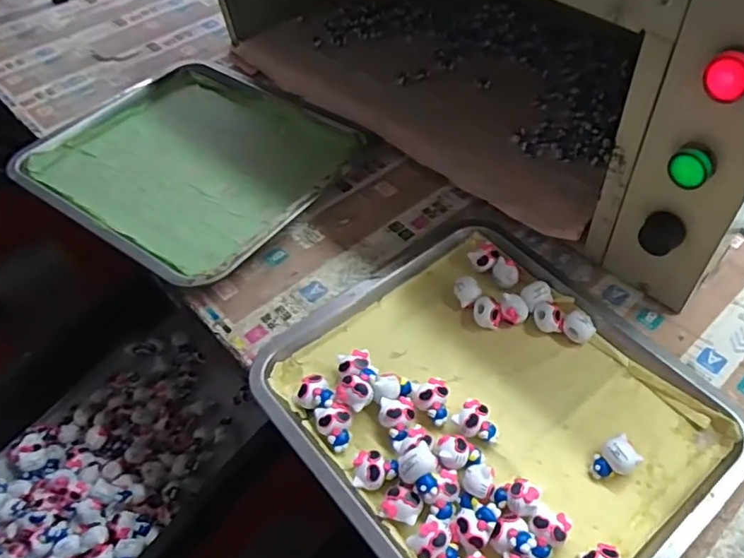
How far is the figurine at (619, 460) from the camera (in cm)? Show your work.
Opposite edges: (591, 477), (633, 445)
Real size ≈ 3.7 cm
Size in the image = sqrt((633 - 591)^2 + (477 - 445)^2) = 53 px
Focal length ≈ 560 px
Depth = focal length * real size / size in the image = 560 * 3.7 / 53 = 39.1 cm
